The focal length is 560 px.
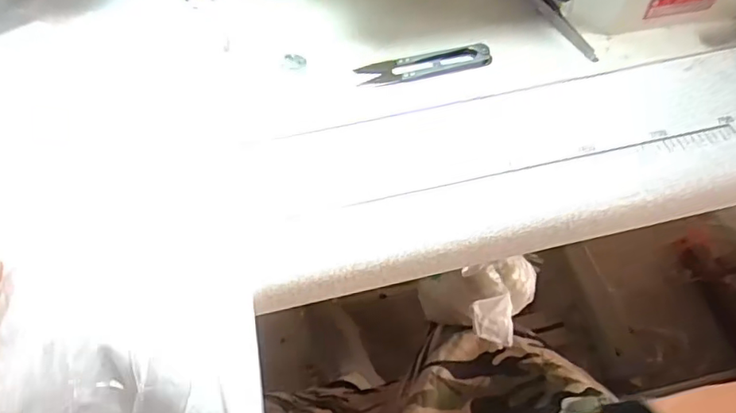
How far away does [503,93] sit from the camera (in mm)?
397

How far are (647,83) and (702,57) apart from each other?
0.048m

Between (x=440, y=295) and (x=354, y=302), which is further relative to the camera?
(x=354, y=302)

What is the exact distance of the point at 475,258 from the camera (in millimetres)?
348

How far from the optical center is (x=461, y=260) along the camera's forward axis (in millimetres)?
349

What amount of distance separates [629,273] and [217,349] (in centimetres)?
86.5

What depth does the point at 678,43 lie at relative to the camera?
411 mm

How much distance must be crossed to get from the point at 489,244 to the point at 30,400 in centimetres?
26.8

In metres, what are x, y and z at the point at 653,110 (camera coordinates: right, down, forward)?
(0.193, -0.065, 0.379)

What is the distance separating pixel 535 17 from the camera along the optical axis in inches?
16.98

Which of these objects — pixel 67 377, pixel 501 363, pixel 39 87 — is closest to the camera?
pixel 67 377

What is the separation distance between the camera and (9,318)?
11.81 inches

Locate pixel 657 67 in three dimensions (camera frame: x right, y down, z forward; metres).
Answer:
(0.206, -0.099, 0.399)

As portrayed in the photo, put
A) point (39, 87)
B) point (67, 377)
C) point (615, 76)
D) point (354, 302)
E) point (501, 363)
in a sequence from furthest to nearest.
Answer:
point (354, 302)
point (501, 363)
point (615, 76)
point (39, 87)
point (67, 377)

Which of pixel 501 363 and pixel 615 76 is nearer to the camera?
pixel 615 76

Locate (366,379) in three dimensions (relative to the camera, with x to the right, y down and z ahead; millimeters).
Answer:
(-3, 251, 814)

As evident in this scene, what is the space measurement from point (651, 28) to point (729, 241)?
662mm

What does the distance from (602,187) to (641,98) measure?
0.080 meters

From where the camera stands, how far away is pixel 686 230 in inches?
38.23

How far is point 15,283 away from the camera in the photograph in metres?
0.308

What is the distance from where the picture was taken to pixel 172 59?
399mm

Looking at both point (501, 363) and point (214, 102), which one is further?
point (501, 363)

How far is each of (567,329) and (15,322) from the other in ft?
2.822
